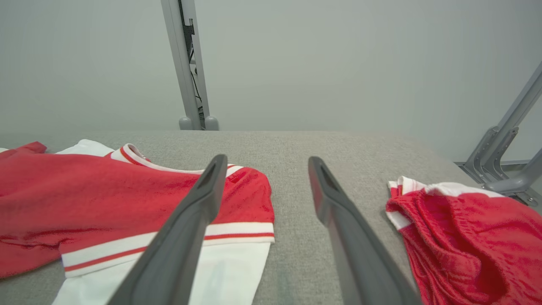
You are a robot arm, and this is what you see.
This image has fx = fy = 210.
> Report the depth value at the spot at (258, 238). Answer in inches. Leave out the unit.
7.0
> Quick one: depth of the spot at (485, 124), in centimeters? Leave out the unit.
69.0
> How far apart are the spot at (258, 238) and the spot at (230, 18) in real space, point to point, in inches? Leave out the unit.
20.1
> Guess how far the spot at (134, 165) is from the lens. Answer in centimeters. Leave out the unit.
17.7
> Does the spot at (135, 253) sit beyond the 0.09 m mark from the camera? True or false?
True.
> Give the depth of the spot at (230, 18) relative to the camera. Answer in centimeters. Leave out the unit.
49.6
